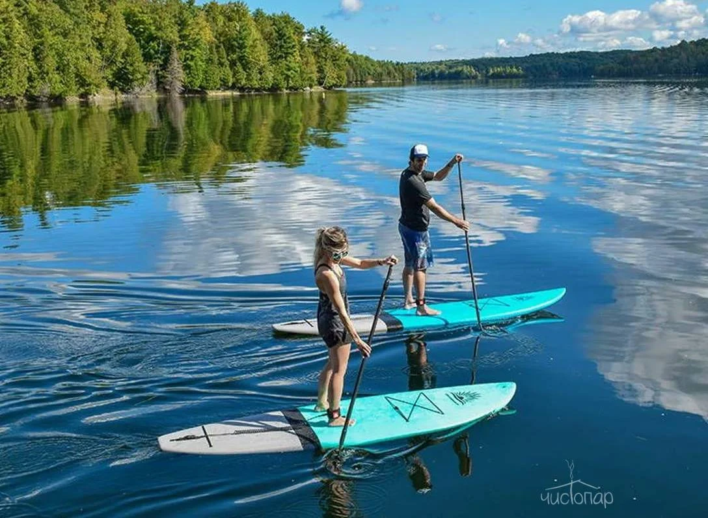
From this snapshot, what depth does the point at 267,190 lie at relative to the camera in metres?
25.7

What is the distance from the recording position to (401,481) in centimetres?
731

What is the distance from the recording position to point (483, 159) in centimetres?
3350

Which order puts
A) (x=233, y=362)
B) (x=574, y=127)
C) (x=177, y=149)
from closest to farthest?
1. (x=233, y=362)
2. (x=177, y=149)
3. (x=574, y=127)

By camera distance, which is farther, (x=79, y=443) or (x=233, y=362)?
(x=233, y=362)

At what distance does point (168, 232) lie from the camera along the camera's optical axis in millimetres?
19078

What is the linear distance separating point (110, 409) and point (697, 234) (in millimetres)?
15168

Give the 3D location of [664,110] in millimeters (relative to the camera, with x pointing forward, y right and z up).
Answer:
(61500, 26629, 12714)

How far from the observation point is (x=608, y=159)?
107 ft

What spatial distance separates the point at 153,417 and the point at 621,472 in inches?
208

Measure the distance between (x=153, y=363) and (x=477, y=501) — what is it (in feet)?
16.6

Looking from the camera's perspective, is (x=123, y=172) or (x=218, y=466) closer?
(x=218, y=466)

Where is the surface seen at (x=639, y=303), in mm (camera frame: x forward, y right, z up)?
(12953, 5161, -806)

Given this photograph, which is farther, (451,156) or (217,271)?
(451,156)

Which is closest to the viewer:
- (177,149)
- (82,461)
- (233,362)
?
(82,461)

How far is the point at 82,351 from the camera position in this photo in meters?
10.3

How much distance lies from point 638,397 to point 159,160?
28880 mm

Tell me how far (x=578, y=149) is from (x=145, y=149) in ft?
73.6

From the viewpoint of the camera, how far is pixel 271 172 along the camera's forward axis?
99.4 ft

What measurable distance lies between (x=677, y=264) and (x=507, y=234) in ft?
14.4

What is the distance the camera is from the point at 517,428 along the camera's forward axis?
844cm

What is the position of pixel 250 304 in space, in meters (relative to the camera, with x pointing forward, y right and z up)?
(12.76, -1.85, -0.81)

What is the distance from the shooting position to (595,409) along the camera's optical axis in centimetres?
889
